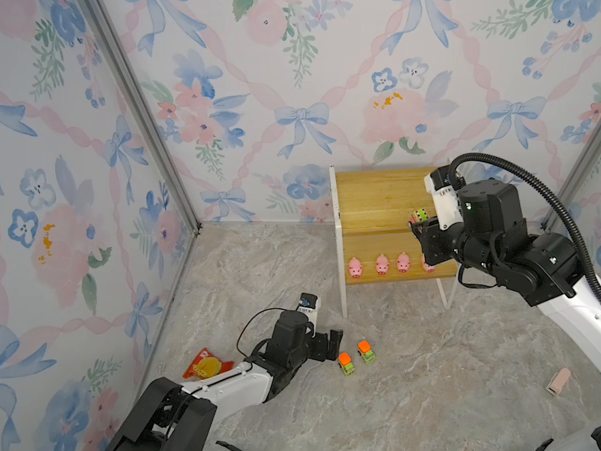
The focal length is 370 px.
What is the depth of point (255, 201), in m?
1.191
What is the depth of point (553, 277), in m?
0.423
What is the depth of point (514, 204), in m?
0.459
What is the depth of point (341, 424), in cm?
83.8
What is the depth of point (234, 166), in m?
1.092
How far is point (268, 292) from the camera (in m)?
1.062
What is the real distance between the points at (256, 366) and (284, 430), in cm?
26.4
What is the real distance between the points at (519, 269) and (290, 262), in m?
0.791
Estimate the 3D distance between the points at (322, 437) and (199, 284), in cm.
56.0
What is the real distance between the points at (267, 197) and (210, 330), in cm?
45.0
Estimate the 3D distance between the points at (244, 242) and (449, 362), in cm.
70.6
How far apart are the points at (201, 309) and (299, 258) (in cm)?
31.3
